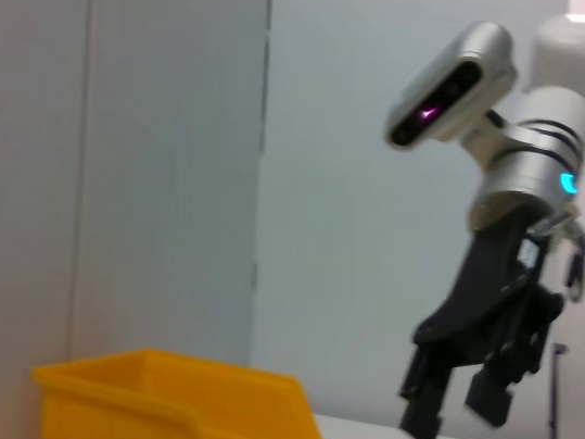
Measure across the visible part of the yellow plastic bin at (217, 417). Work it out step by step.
Real span: about 23.5 cm
Edges: (44, 391), (319, 436)
Span in the image = sqrt((319 - 44)^2 + (436 - 391)^2) = 279 px
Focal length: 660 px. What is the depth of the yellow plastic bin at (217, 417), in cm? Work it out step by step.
Depth = focal length * real span / span in the image = 660 * 23.5 / 279 = 55.6 cm
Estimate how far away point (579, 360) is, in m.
2.00
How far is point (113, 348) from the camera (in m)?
0.69
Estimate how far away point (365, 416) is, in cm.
90.6
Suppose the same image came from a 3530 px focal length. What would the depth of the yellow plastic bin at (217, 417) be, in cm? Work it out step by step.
Depth = focal length * real span / span in the image = 3530 * 23.5 / 279 = 297.3 cm
